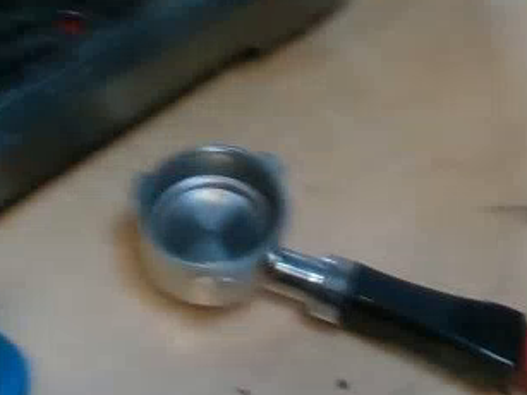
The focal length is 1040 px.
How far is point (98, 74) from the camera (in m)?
0.425
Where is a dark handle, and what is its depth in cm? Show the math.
Location: (472, 335)
Opposite edges: (345, 295), (520, 354)
Span in the image = sqrt((520 - 345)^2 + (354 - 295)^2) = 185 px
Physical span ≈ 6.9 cm
Distance = focal length * physical span / span in the image = 1040 * 6.9 / 185 = 38.8 cm
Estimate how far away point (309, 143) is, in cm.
48.6
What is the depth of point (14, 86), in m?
0.411
